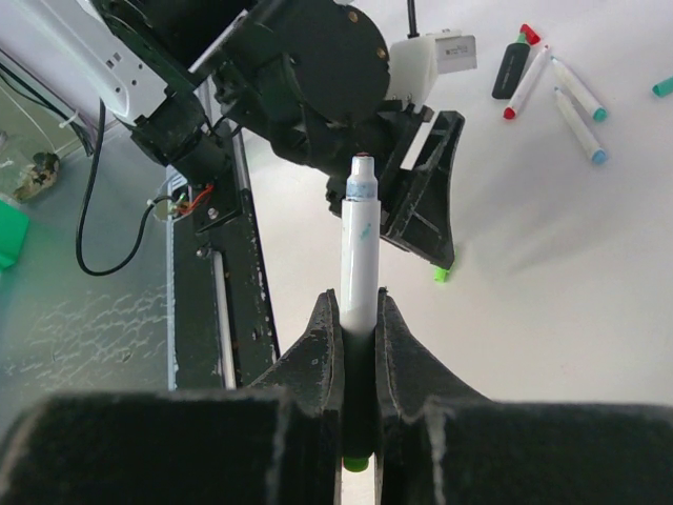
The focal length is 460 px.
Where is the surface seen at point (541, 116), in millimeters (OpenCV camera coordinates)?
(215, -143, 460)

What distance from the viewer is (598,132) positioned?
42.1 centimetres

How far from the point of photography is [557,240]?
0.385 meters

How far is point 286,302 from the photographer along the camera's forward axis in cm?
48.5

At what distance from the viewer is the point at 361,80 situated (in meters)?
0.221

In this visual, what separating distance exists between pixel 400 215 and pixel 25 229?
29.75 inches

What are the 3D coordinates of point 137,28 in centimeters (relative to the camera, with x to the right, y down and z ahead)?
(-10.3, -11.6, 24.1)

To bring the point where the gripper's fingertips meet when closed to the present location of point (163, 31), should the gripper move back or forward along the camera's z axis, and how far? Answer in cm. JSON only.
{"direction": "forward", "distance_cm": 9.0}

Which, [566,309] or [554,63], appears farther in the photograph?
[554,63]

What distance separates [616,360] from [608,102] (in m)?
0.264

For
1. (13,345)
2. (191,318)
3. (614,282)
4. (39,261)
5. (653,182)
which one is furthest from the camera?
(39,261)

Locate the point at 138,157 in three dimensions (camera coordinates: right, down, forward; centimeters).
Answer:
(-32.8, -15.8, 77.5)

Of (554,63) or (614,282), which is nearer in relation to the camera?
(614,282)

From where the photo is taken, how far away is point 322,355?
93mm

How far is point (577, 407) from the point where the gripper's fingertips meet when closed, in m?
0.117

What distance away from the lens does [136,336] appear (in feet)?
1.819

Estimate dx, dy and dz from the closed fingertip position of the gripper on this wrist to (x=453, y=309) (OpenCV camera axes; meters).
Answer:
(0.096, 0.034, 0.247)

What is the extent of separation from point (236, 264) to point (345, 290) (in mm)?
454

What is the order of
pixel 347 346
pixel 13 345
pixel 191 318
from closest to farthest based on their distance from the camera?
1. pixel 347 346
2. pixel 191 318
3. pixel 13 345

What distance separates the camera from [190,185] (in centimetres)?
64.4

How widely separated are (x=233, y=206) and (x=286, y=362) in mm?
522

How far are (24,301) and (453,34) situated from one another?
27.71 inches

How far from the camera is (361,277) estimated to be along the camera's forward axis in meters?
0.105

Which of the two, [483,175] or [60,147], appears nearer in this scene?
[483,175]

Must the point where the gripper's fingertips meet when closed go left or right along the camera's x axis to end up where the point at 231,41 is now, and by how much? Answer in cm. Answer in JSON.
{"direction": "left", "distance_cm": 6.1}

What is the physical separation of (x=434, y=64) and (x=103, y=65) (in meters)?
0.342

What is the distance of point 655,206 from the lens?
14.24 inches
